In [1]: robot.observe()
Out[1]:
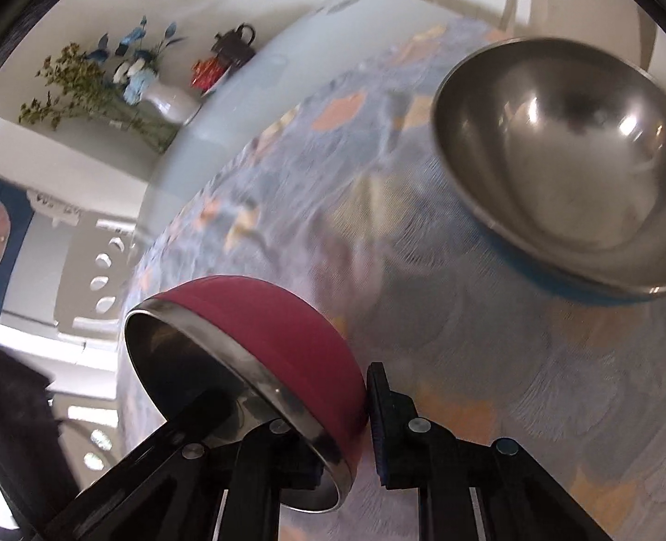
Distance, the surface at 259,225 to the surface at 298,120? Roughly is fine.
5 inches

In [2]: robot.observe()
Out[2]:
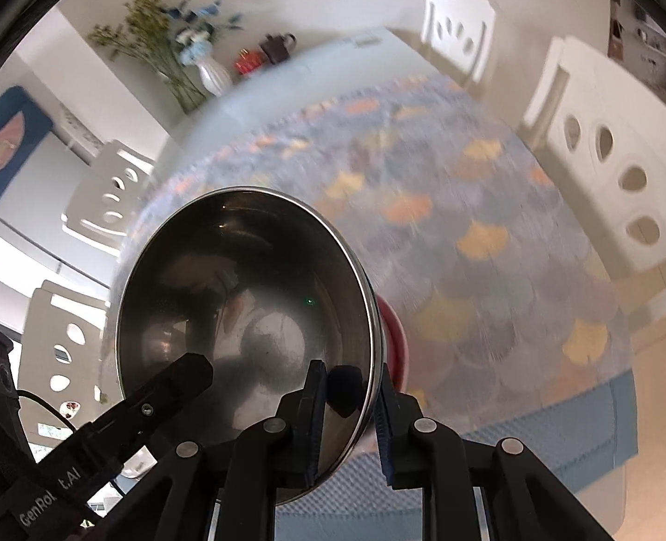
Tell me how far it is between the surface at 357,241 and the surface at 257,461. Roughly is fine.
11 inches

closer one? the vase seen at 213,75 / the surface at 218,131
the surface at 218,131

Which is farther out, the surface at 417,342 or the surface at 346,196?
the surface at 346,196

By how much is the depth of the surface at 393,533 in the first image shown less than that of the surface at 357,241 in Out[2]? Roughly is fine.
8 inches

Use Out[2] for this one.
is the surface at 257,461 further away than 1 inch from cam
yes

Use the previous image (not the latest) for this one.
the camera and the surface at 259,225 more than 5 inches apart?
yes

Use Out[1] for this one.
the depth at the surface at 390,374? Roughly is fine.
5 inches

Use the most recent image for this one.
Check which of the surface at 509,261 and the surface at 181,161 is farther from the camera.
the surface at 181,161

